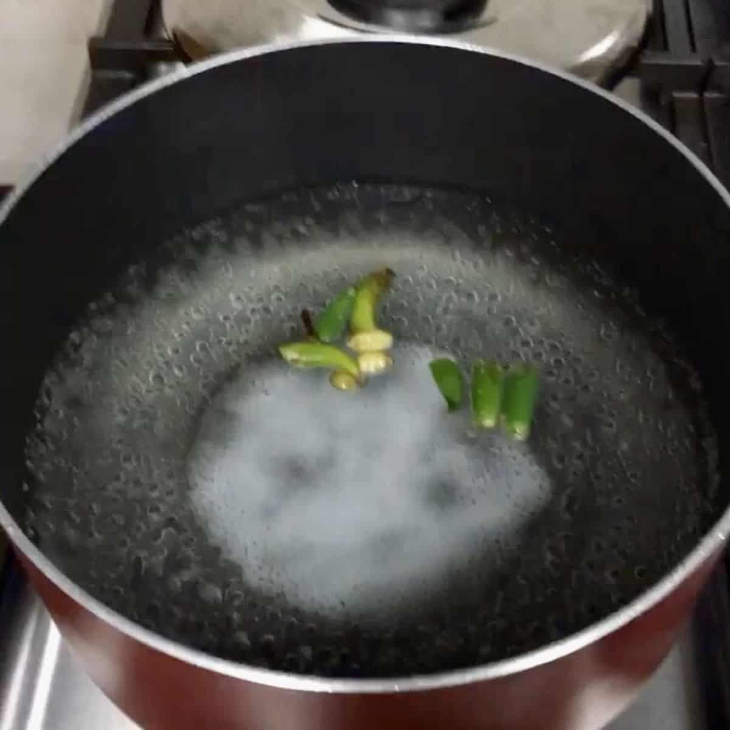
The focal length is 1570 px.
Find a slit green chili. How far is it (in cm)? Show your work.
Location: (319, 357)
Endpoints: (278, 348), (357, 365)
Span in pixels = √((357 - 278)² + (365 - 348)²) = 81 px
True span ≈ 2.2 cm
Distance = focal length · true span / span in pixels = 1570 · 2.2 / 81 = 42.6 cm
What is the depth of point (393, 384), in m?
0.431
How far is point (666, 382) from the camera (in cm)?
42.4
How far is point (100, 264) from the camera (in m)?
0.431
